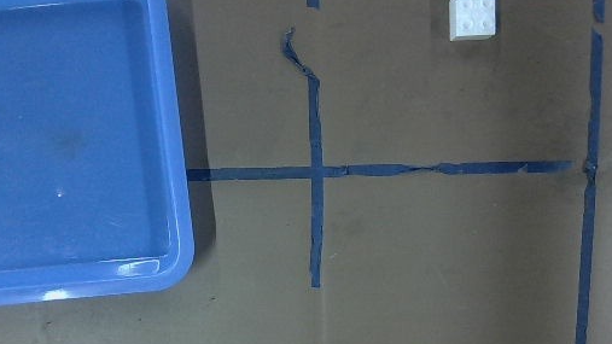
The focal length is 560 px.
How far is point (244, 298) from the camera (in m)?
0.494
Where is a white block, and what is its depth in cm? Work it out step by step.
Position in the image: (471, 11)
Opposite edges: (449, 17), (495, 17)
Size in pixels = 495 - 449 = 46 px
Actual size: about 3.6 cm
Depth = focal length * actual size / size in pixels = 560 * 3.6 / 46 = 43.8 cm
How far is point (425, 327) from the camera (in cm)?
50.1
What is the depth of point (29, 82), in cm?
46.5
